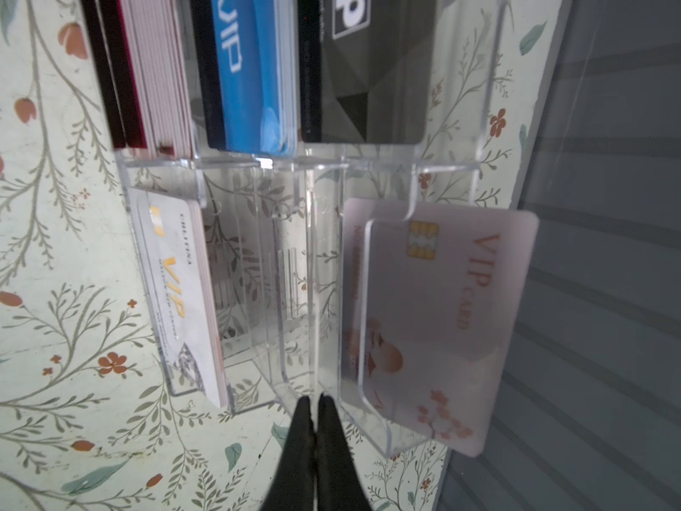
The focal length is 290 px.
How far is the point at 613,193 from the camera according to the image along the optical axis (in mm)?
248

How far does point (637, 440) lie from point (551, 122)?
255 millimetres

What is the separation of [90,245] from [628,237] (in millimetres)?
359

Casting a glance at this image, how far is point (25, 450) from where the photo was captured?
133 mm

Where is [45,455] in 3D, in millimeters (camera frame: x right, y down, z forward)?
(-154, 97, 138)

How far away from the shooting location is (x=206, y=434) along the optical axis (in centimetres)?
18.3

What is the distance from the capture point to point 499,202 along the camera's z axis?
0.854ft

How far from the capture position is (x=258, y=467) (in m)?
0.214

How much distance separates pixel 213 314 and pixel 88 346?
3.42 inches

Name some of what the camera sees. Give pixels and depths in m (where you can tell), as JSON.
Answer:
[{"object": "acrylic rack", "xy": [321, 274]}, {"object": "pink card", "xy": [441, 318], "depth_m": 0.094}]

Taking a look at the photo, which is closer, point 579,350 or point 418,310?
point 418,310

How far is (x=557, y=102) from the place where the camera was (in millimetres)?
274

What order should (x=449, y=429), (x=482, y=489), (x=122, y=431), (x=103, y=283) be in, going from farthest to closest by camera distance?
(x=482, y=489) > (x=122, y=431) > (x=103, y=283) > (x=449, y=429)

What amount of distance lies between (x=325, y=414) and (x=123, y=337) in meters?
0.122

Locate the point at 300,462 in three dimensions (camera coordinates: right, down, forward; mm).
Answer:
(-9, 44, 65)

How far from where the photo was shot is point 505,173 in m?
0.251

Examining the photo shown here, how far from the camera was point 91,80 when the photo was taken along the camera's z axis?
106 mm

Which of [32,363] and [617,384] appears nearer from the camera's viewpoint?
[32,363]
